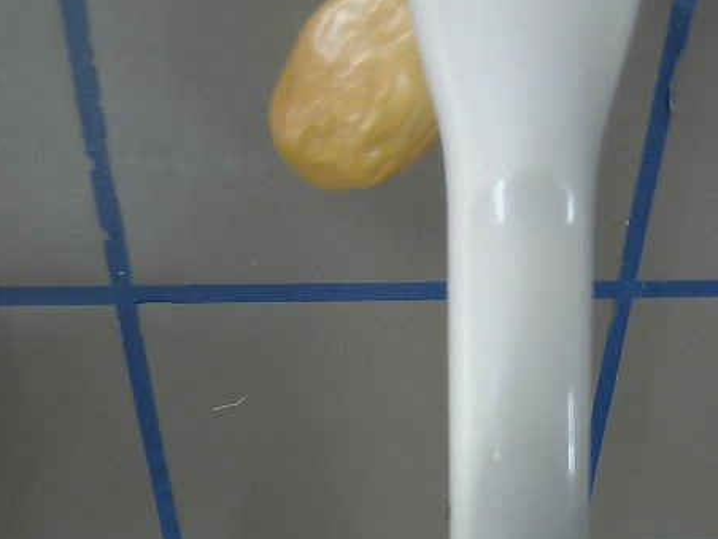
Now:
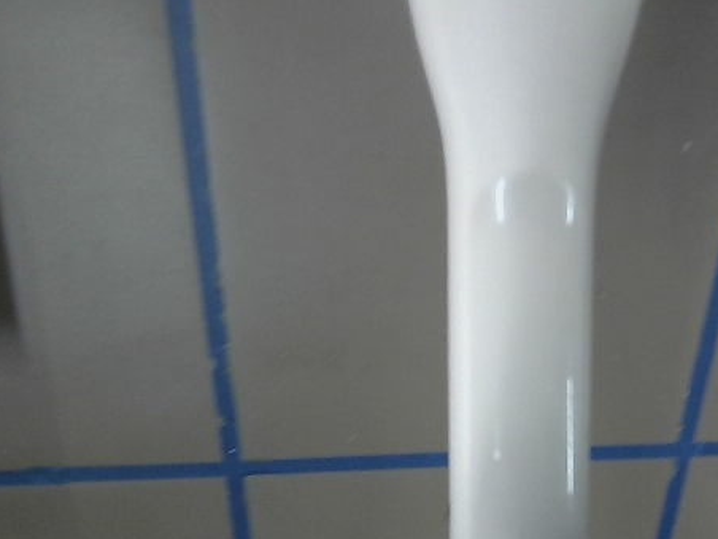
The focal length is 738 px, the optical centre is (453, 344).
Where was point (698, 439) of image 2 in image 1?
[640, 277]
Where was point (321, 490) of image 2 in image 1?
[226, 325]
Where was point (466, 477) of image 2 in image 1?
moved
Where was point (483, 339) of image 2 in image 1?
moved
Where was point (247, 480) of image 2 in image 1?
[141, 310]
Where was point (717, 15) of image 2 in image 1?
out of view
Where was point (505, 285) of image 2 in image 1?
moved
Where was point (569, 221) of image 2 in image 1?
moved
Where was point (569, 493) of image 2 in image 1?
moved
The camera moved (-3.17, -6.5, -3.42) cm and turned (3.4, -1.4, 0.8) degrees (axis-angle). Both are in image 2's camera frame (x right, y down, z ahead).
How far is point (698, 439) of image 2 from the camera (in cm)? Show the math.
In image 1: (640, 277)
Lens distortion: small
Corrected for the turn = (640, 277) rotated by (-3.4, 1.4, -0.8) degrees = (658, 318)
Disparity in y = 318 - 439 = -121 px
Pixels from centre = 318 - 344 = -26 px
Depth = (focal length × move down - pixels from centre × move ahead) / disparity = (738 × (-6.5) - (-26) × (-3.42)) / (-121) = (-4797 - 88.92) / (-121) = -4885.92 / (-121) = 40.4 cm
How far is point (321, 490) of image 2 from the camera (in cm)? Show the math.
In image 1: (226, 325)
Lens distortion: small
Corrected for the turn = (226, 325) rotated by (-3.4, 1.4, -0.8) degrees = (246, 372)
Disparity in y = 372 - 490 = -118 px
Pixels from centre = 372 - 344 = 28 px
Depth = (focal length × move down - pixels from centre × move ahead) / disparity = (738 × (-6.5) - 28 × (-3.42)) / (-118) = (-4797 - (-95.76)) / (-118) = -4701.24 / (-118) = 39.8 cm
